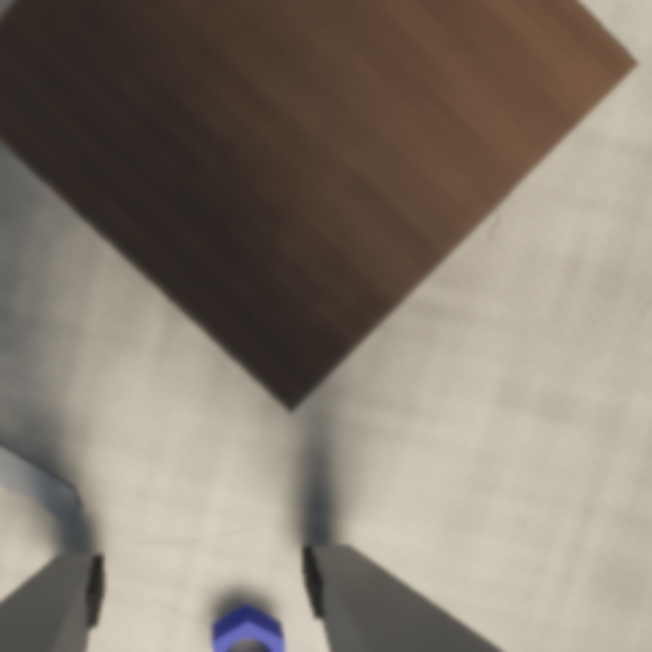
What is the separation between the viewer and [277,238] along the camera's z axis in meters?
0.094

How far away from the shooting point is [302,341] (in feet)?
0.315

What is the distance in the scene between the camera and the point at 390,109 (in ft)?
0.306

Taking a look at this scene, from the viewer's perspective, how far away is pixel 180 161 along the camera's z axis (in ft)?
0.299
